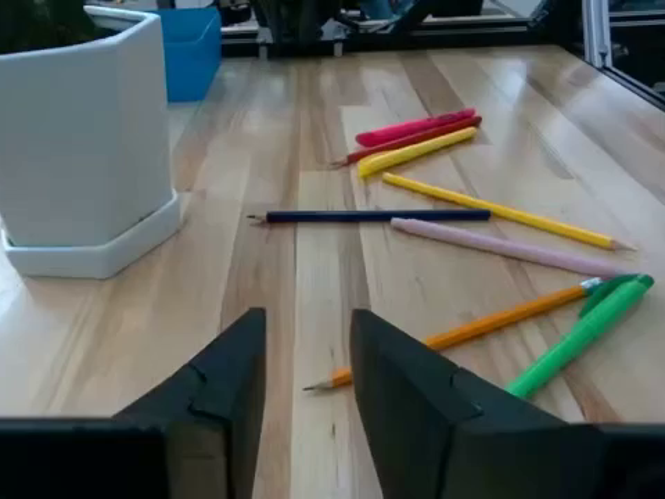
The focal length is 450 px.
Should the orange pencil @ x=578, y=291 be slid right or left to be centred horizontally, assuming the camera doesn't move?
[a] right
[b] left
=> b
If the dark pencil @ x=432, y=215 were moved to the right, would it end up farther from the gripper?
[a] No
[b] Yes
=> b
Choose left or right: where is the gripper relative to the yellow pencil @ x=535, y=221 in the picture?
[a] left
[b] right
=> a
In the wrist camera image, does the green pen @ x=621, y=291 need to be moved right or left to be at the dark pencil @ x=432, y=215?
[a] left
[b] right
=> a
If the gripper's fingertips can travel only 47 cm, is the pale pink pen @ x=525, y=251 within reach?
[a] No
[b] Yes
=> b
As seen in the frame, should the green pen @ x=621, y=291 be carried up or down to reach the dark pencil @ x=432, y=215?
[a] down
[b] up
=> b
Toward the dark pencil @ x=432, y=215, does the orange pencil @ x=578, y=291 need to move up or down in the image?
[a] down
[b] up
=> b
